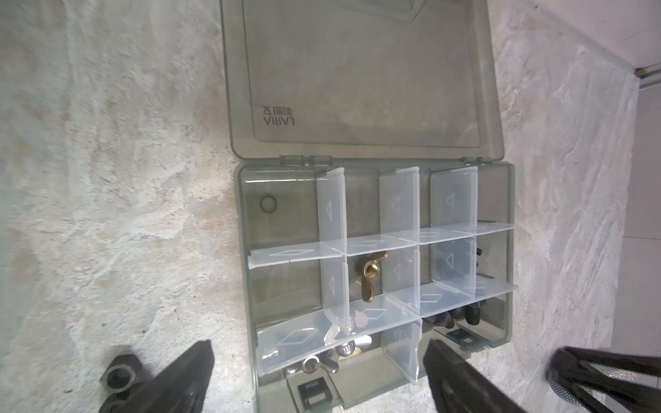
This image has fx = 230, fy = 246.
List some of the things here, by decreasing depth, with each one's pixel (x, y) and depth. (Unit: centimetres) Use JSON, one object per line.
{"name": "black cylindrical part", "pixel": [472, 315], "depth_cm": 29.9}
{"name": "black cylindrical part", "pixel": [459, 313], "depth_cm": 29.3}
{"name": "clear plastic organizer box", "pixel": [430, 271], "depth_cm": 28.9}
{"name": "brass wing nut", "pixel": [368, 269], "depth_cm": 25.4}
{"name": "black cylindrical part", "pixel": [124, 371], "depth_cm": 17.7}

